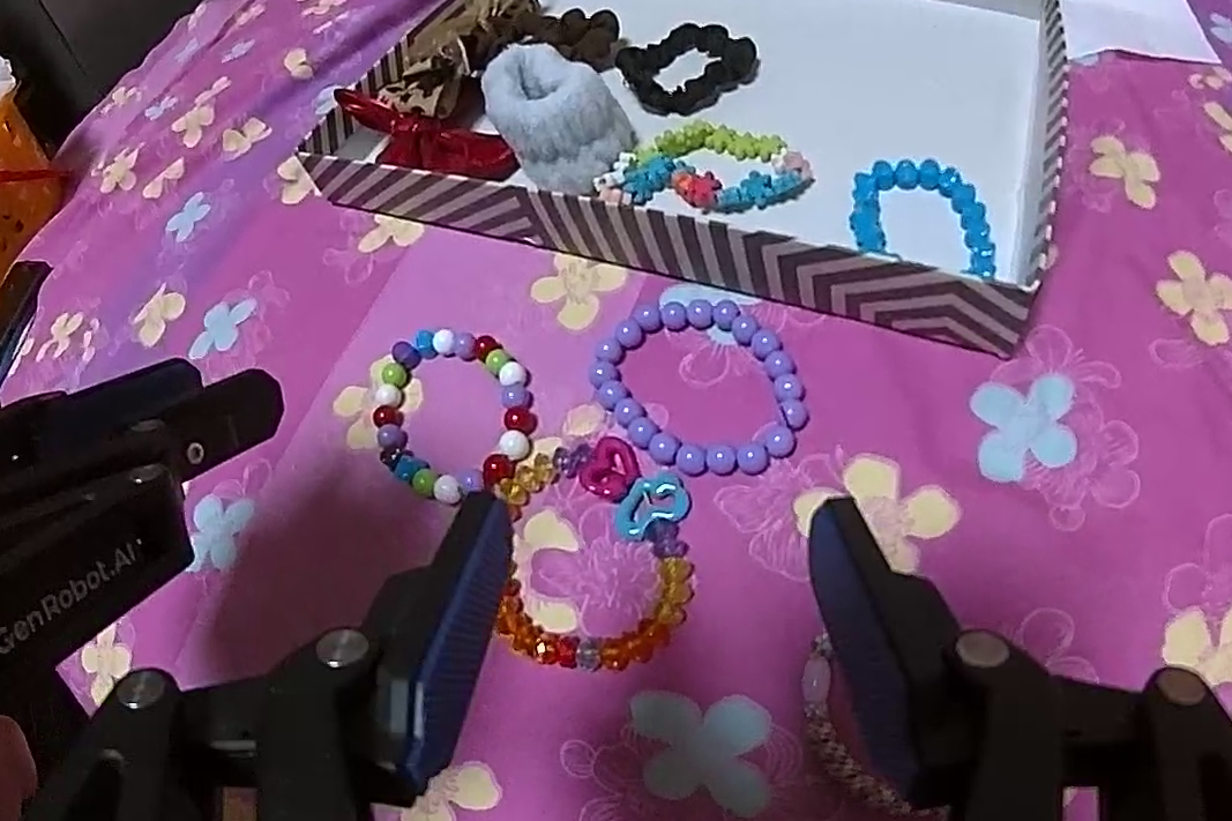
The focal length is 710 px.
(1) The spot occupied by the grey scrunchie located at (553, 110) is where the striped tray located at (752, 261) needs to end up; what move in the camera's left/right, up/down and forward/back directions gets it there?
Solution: Left 0.070 metres, up 0.062 metres, forward 0.032 metres.
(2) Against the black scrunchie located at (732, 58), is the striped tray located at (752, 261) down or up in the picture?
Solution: Down.
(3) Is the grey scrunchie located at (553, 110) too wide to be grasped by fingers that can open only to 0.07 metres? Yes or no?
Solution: No.
